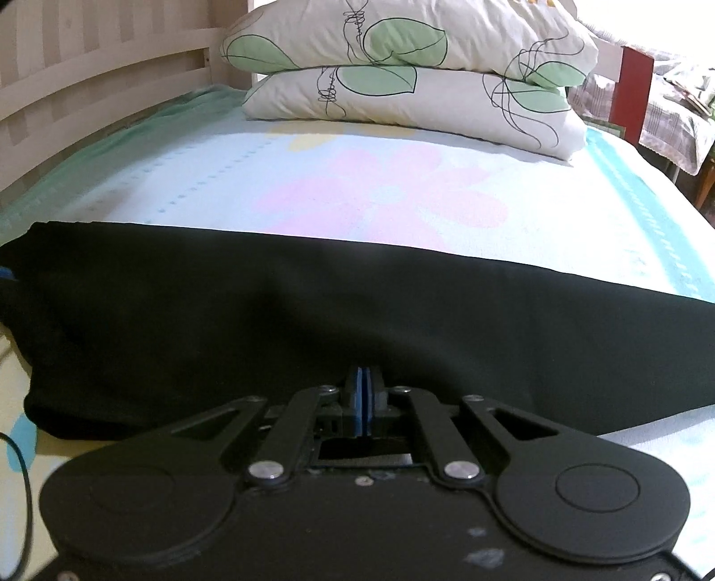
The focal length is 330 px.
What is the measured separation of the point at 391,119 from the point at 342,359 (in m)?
0.460

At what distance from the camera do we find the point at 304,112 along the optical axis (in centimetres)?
51.6

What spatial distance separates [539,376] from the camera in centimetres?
15.6

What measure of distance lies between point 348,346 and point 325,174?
0.797ft

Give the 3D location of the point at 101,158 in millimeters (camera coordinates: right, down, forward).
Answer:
(-564, -298, 492)

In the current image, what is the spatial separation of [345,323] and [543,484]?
0.140 metres

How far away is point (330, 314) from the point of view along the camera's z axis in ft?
0.601

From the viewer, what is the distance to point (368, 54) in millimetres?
424

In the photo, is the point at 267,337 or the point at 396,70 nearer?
the point at 267,337

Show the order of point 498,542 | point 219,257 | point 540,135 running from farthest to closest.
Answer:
point 540,135
point 219,257
point 498,542

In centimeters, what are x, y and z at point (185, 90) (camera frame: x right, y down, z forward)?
(-54.3, -63.0, 75.0)

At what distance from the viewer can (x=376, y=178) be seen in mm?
335

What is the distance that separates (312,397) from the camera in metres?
0.092

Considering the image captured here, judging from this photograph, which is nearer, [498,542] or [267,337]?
[498,542]

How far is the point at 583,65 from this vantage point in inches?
13.02

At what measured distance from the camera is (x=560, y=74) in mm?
362

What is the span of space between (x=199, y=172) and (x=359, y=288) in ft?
1.038

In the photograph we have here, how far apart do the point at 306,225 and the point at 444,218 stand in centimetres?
11.9

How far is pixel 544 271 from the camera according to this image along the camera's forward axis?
215 mm

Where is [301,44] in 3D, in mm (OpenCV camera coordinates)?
(-104, -421, 423)

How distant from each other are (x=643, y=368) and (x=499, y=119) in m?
0.419

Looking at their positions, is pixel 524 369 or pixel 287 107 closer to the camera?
pixel 524 369

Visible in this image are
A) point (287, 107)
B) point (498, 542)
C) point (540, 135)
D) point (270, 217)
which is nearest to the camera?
point (498, 542)
